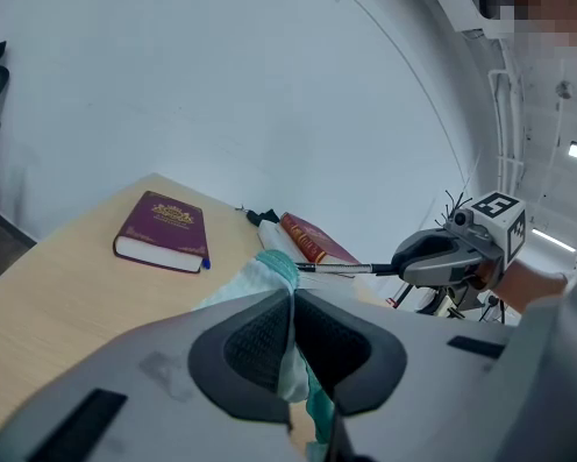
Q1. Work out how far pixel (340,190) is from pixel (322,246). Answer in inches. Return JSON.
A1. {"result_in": 23.8}

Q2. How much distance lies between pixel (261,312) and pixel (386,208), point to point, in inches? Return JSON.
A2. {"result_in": 52.6}

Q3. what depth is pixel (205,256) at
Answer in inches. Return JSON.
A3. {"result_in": 12.0}

